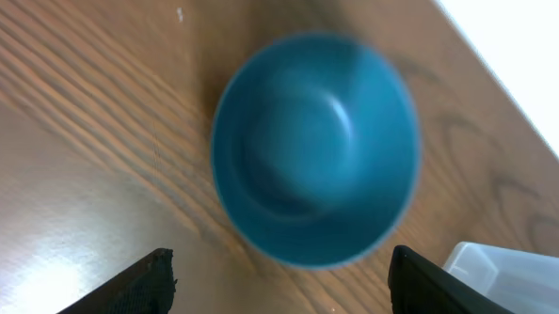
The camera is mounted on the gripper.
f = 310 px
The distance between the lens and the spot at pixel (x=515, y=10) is 11.8 inches.
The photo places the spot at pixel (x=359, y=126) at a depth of 11.3 inches.
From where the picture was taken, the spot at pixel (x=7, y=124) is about 7.9 inches away.
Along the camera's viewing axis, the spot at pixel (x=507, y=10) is 12.0 inches out.
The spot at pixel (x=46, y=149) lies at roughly 8.2 inches from the camera.
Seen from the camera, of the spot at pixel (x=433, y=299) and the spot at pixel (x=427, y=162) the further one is the spot at pixel (x=427, y=162).
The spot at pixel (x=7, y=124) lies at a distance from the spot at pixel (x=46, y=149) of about 1.1 inches.
